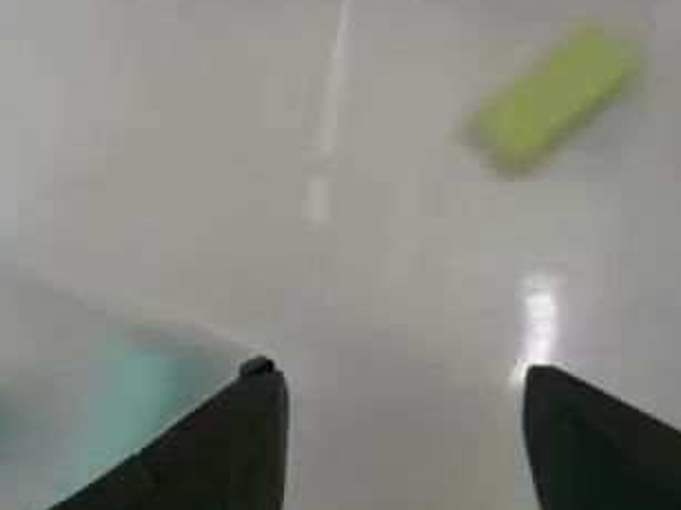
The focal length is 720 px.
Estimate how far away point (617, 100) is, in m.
0.285
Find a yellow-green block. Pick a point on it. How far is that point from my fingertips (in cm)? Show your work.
Where the fingertips would meet: at (410, 394), depth ≈ 11.0 cm
Yellow-green block: at (562, 92), depth ≈ 27.9 cm
Ahead = object depth − fingertip depth = 27.9 − 11.0 = 16.9 cm
Right of the fingertips ≈ 7.5 cm
Down from the fingertips ≈ -8.8 cm
Distance = √(ahead² + right² + down²) = √(16.9² + 7.5² + (-8.8)²) = 20.5 cm
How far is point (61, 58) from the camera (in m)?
0.298
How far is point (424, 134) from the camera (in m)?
0.287
